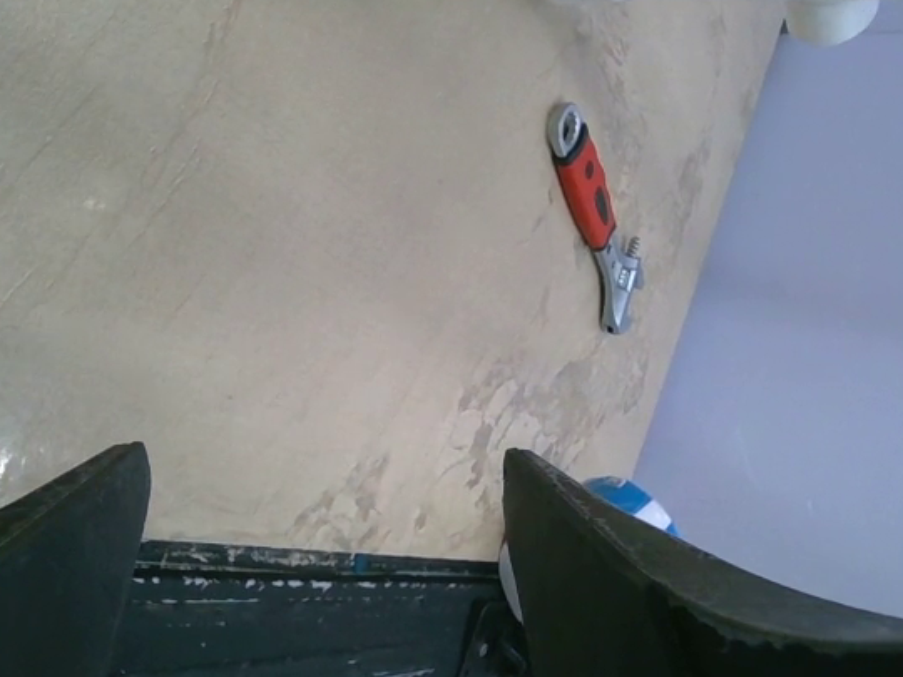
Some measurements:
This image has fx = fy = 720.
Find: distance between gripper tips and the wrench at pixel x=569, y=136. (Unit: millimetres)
approx 390 mm

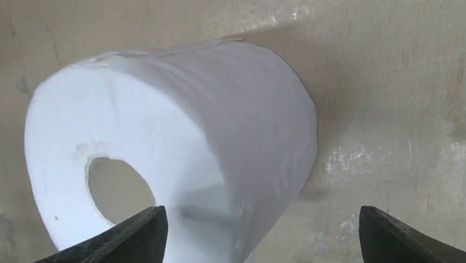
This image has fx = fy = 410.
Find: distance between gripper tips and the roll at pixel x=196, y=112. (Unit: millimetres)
approx 43 mm

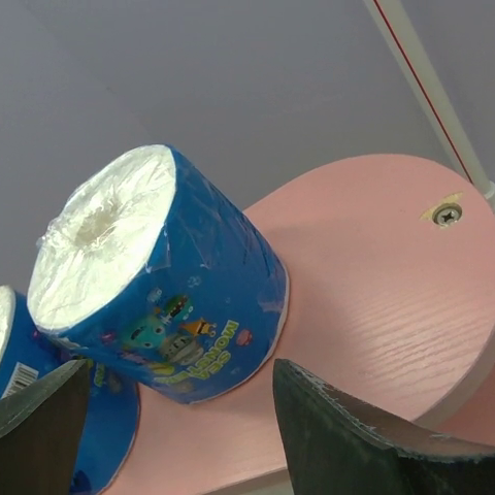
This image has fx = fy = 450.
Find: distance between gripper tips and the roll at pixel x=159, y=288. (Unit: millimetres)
approx 45 mm

